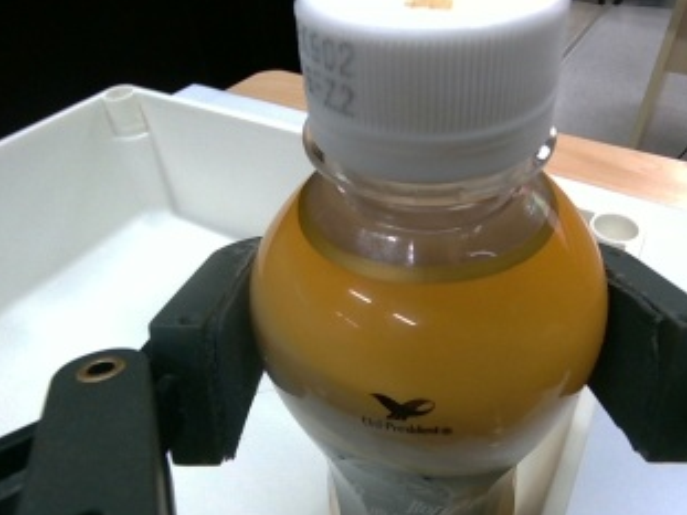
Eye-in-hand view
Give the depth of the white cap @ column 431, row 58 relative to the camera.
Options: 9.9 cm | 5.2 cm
5.2 cm
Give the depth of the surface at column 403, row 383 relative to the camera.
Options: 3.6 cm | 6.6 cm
6.6 cm
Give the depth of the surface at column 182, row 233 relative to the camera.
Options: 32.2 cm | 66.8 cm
32.2 cm
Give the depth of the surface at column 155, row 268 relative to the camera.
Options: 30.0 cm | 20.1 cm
30.0 cm
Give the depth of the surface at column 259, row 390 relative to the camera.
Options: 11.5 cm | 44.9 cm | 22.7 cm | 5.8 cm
22.7 cm
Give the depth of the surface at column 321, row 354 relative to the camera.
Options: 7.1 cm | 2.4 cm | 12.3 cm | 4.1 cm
7.1 cm
